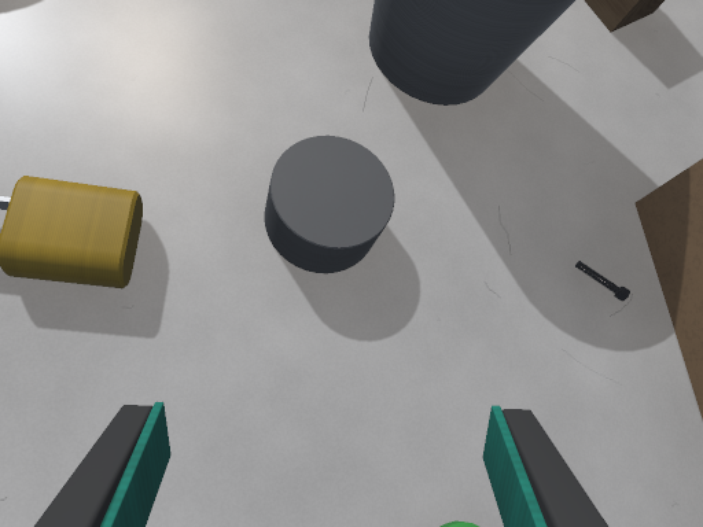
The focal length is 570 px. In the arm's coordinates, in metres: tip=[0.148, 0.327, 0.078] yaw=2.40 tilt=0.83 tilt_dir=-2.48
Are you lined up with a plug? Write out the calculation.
Plug: pixel (70, 232)
Spot straight below the gripper: (297, 443)
Offset right in the picture ≈ -0.068 m
Offset up in the picture ≈ 0.054 m
Picture right, in the arm's axes = (cos(yaw), sin(yaw)) = (cos(2.40), sin(2.40)) = (-0.737, 0.675)
Picture up, in the arm's axes = (-sin(yaw), cos(yaw)) = (-0.675, -0.737)
Move = offset right * picture right + offset up * picture up = -0.068 * (-0.737, 0.675) + 0.054 * (-0.675, -0.737) = (0.014, -0.086) m
New position = tip + move = (0.148, 0.327) + (0.014, -0.086) = (0.162, 0.241) m
Length of the move = sqrt(0.014^2 + (-0.086)^2) = 0.087 m
Lined up (within 0.02 m)? 0.087 >= 0.02, so no
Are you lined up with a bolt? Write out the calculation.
Bolt: pixel (604, 282)
Spot straight below the gripper: (297, 443)
Offset right in the picture ≈ 0.111 m
Offset up in the picture ≈ 0.060 m
Picture right, in the arm's axes = (cos(yaw), sin(yaw)) = (cos(2.40), sin(2.40)) = (-0.737, 0.675)
Picture up, in the arm's axes = (-sin(yaw), cos(yaw)) = (-0.675, -0.737)
Move = offset right * picture right + offset up * picture up = 0.111 * (-0.737, 0.675) + 0.060 * (-0.675, -0.737) = (-0.122, 0.031) m
New position = tip + move = (0.148, 0.327) + (-0.122, 0.031) = (0.026, 0.358) m
Length of the move = sqrt((-0.122)^2 + 0.031^2) = 0.126 m
Lined up (within 0.02 m)? 0.126 >= 0.02, so no
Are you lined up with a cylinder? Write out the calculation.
Cylinder: pixel (327, 203)
Spot straight below the gripper: (297, 443)
Offset right in the picture ≈ 0.003 m
Offset up in the picture ≈ 0.069 m
Picture right, in the arm's axes = (cos(yaw), sin(yaw)) = (cos(2.40), sin(2.40)) = (-0.737, 0.675)
Picture up, in the arm's axes = (-sin(yaw), cos(yaw)) = (-0.675, -0.737)
Move = offset right * picture right + offset up * picture up = 0.003 * (-0.737, 0.675) + 0.069 * (-0.675, -0.737) = (-0.049, -0.049) m
New position = tip + move = (0.148, 0.327) + (-0.049, -0.049) = (0.099, 0.278) m
Length of the move = sqrt((-0.049)^2 + (-0.049)^2) = 0.069 m
Lined up (within 0.02 m)? 0.069 >= 0.02, so no
